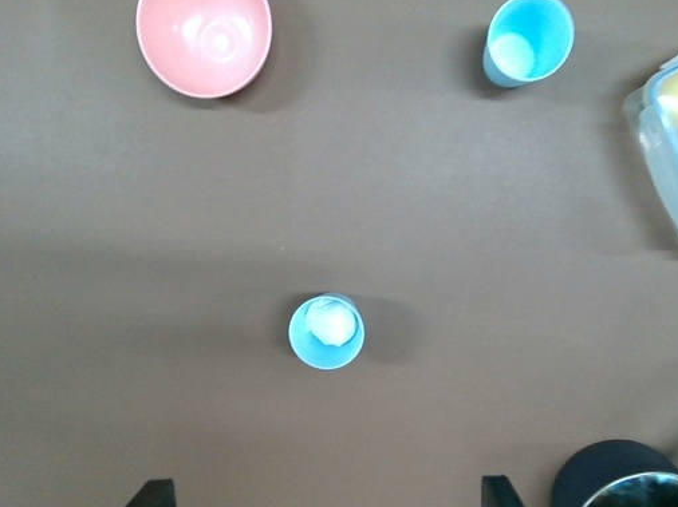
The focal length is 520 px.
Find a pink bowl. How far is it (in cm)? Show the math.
Pixel: (202, 22)
Edges: (137, 34), (271, 34)
Size in pixels = 271 − 137 = 134 px
Real size ≈ 13.4 cm
Depth = focal length × real size / size in pixels = 520 × 13.4 / 134 = 52.0 cm
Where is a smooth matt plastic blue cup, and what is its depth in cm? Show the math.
Pixel: (529, 35)
Edges: (487, 33), (572, 49)
Size in pixels = √((572 − 487)² + (49 − 33)²) = 86 px
Real size ≈ 8.5 cm
Depth = focal length × real size / size in pixels = 520 × 8.5 / 86 = 51.4 cm
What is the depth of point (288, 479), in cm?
65.6
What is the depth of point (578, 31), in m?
0.541
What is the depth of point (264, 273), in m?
0.606
